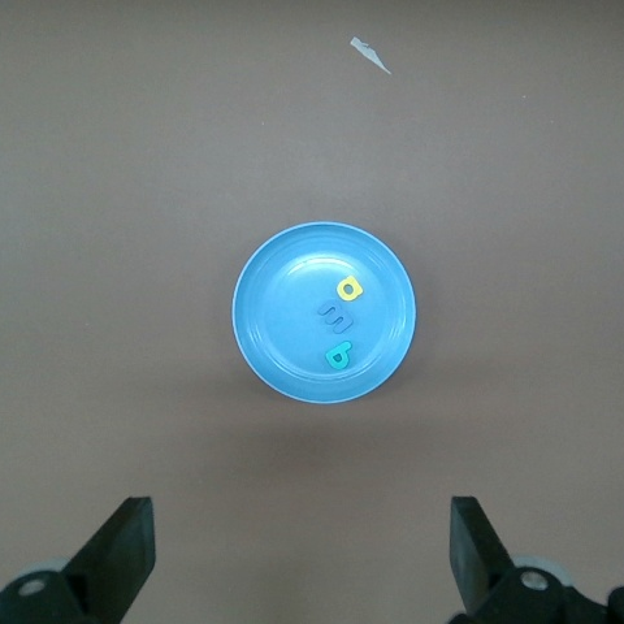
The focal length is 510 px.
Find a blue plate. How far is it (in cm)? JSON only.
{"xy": [324, 299], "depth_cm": 55.9}
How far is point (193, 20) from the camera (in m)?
0.533
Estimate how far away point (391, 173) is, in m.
0.552
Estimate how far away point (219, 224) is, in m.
0.556
